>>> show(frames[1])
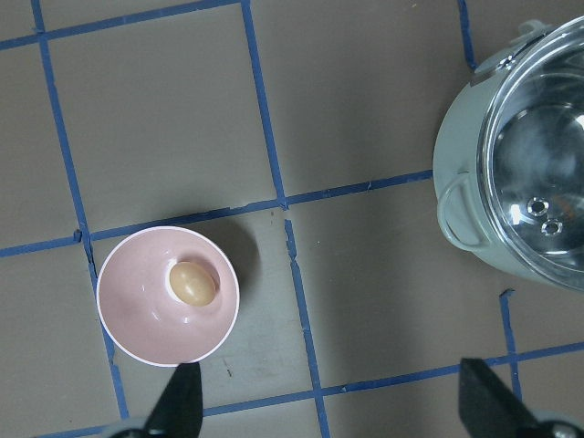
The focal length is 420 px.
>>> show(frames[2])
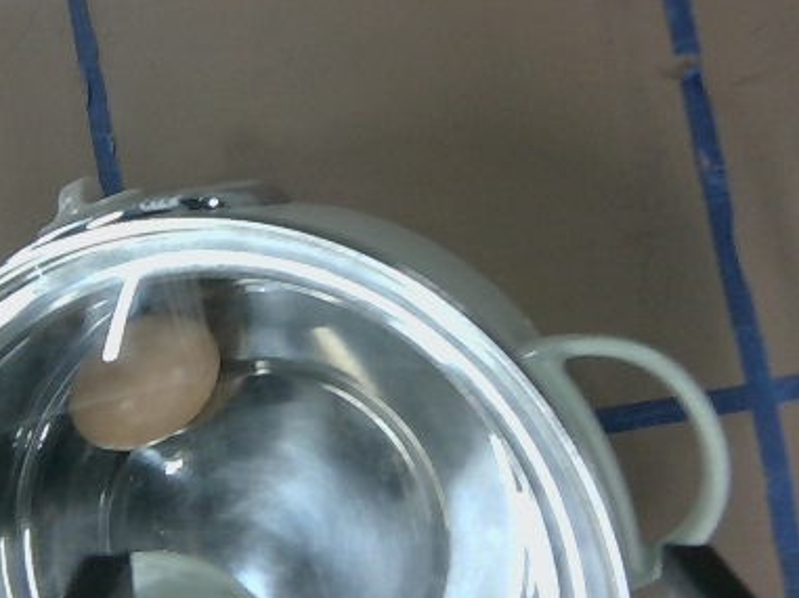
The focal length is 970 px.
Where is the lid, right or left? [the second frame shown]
left
